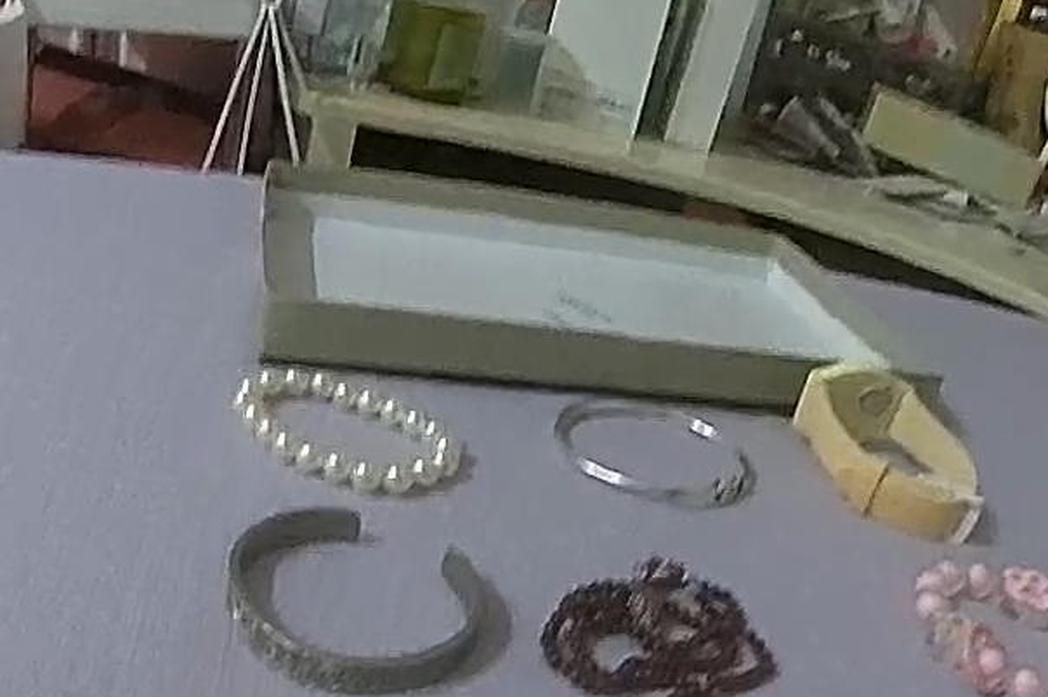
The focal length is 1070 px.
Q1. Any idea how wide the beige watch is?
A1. Approx. 9 cm.

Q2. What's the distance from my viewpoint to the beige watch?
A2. Approx. 37 cm.

